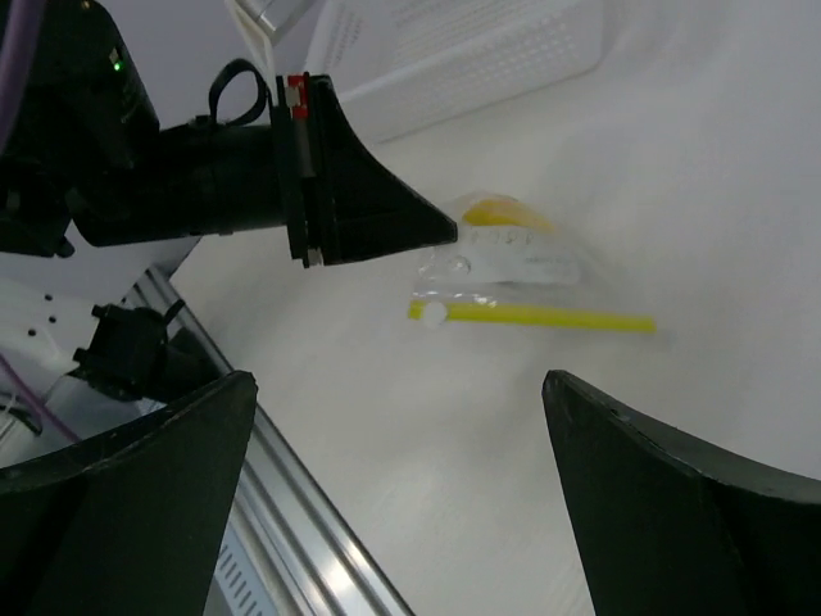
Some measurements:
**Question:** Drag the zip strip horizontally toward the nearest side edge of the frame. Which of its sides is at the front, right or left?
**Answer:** right

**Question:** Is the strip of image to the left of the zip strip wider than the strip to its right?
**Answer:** yes

